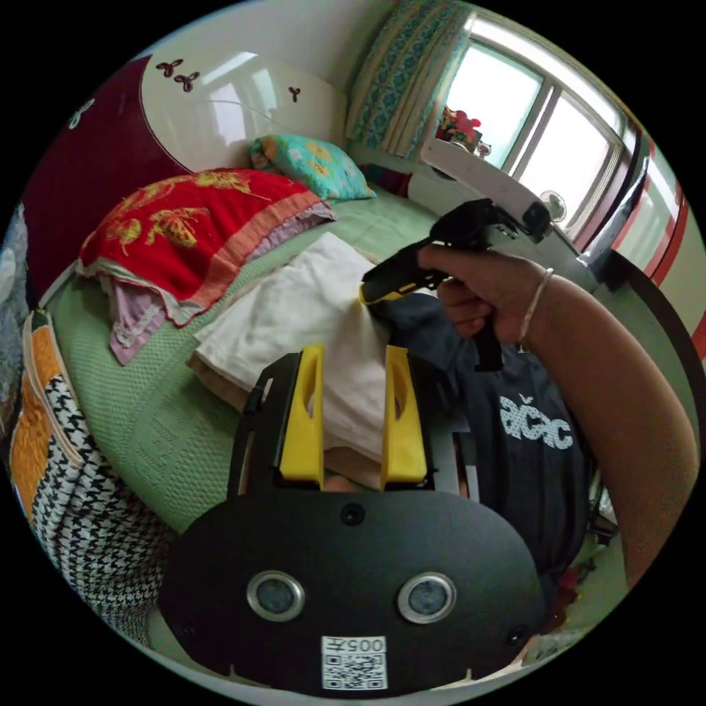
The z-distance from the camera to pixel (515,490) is 33.4 cm.
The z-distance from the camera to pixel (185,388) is 27.2 cm.
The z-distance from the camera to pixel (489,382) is 46.6 cm.
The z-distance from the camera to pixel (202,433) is 25.3 cm.
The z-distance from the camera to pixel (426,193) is 157.9 cm.
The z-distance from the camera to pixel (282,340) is 29.6 cm.
